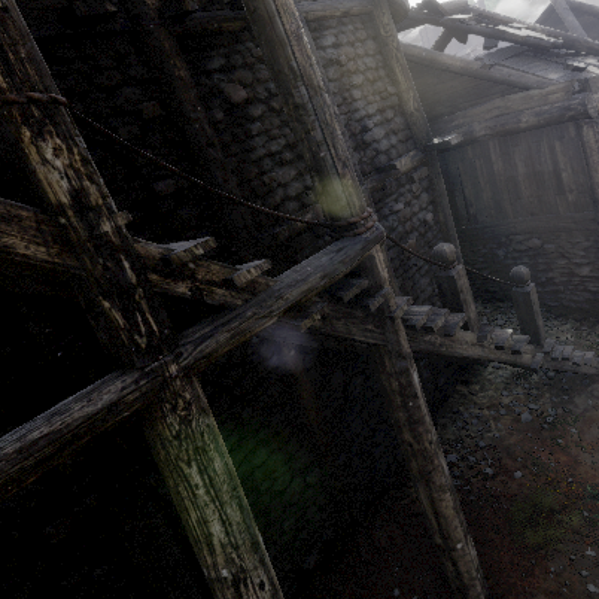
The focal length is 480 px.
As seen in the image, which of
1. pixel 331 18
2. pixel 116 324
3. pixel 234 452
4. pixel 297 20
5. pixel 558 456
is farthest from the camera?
pixel 558 456

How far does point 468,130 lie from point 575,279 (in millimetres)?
4383

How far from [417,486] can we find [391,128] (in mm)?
6044

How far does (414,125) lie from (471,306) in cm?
444

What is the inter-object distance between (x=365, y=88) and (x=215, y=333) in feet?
20.7

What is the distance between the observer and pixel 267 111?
659 cm

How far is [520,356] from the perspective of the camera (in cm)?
680

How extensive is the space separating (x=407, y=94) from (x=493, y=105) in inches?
136

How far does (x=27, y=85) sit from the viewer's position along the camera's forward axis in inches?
99.7

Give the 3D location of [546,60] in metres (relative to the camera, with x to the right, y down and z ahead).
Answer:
(6.17, -5.99, 11.26)

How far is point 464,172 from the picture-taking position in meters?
11.9

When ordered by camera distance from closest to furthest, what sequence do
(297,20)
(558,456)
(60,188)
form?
(60,188) < (297,20) < (558,456)

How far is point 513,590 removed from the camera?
6.38m

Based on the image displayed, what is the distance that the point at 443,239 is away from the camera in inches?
382

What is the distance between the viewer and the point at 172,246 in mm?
3495

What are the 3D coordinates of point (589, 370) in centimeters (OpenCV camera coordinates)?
(548, 131, 898)

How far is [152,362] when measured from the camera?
3.02 m

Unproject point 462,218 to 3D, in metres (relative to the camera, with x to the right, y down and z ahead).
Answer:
(4.33, -2.19, 12.37)

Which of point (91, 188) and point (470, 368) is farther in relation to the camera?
point (470, 368)

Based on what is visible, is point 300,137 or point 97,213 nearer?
point 97,213

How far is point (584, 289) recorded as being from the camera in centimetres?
1096

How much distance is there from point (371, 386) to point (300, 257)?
2571mm

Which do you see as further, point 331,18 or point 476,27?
point 476,27
